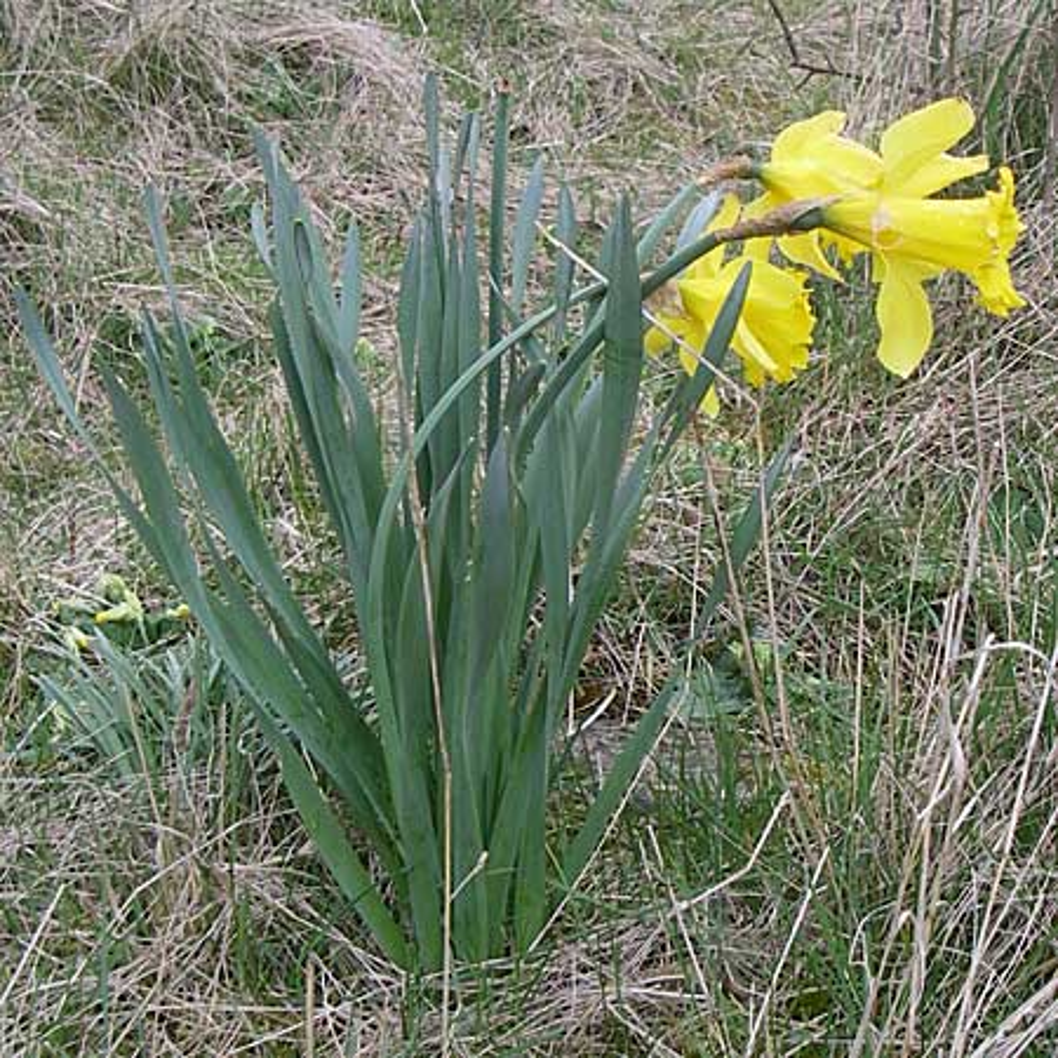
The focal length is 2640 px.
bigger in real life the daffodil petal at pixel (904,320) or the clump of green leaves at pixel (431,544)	the clump of green leaves
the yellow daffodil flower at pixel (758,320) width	8 centimeters
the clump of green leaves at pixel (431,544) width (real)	28 centimeters
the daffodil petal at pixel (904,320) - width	2 centimeters
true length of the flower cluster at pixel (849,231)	16 centimeters
